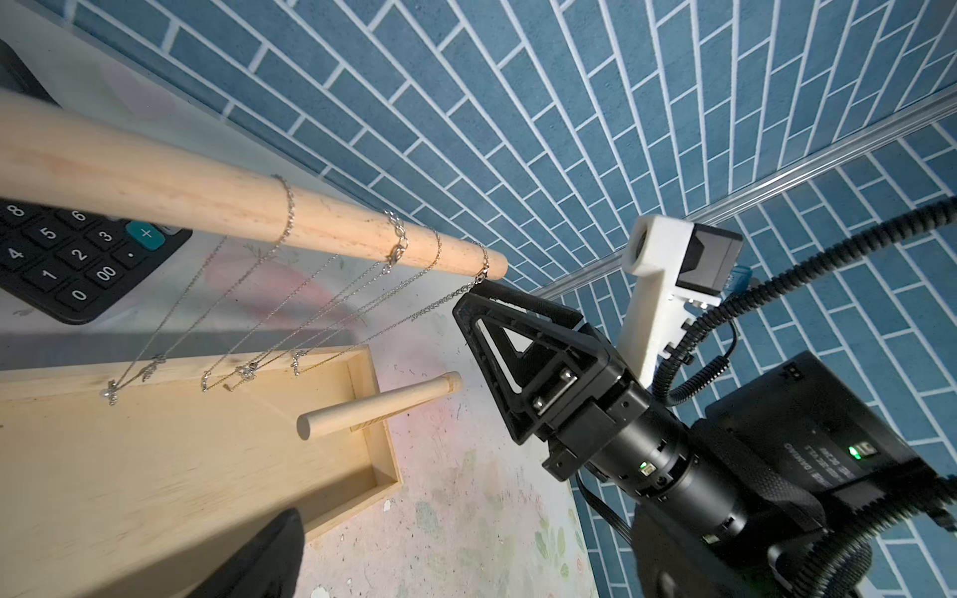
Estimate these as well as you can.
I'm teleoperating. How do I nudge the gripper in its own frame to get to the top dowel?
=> left by 77 mm, up by 84 mm, forward by 10 mm
